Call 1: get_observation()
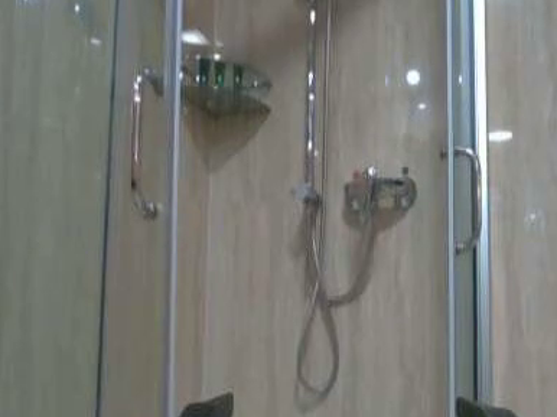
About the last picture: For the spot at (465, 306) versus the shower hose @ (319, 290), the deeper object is the shower hose @ (319, 290).
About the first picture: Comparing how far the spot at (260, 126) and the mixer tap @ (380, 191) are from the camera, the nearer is the mixer tap @ (380, 191).
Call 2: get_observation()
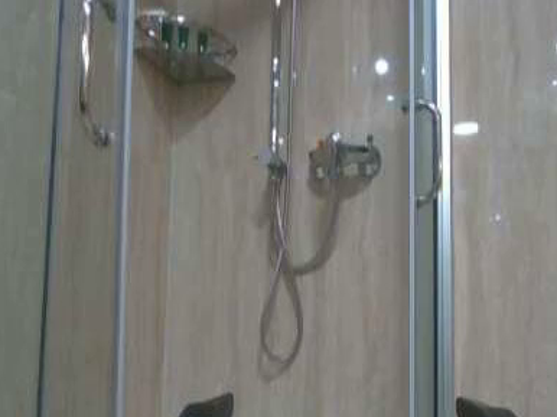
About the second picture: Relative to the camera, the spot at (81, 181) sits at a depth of 0.6 m.
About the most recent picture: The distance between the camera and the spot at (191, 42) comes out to 1.4 m.
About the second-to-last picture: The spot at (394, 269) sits 1.2 m from the camera.
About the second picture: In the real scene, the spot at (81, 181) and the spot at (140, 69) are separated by 0.8 m, point to point.
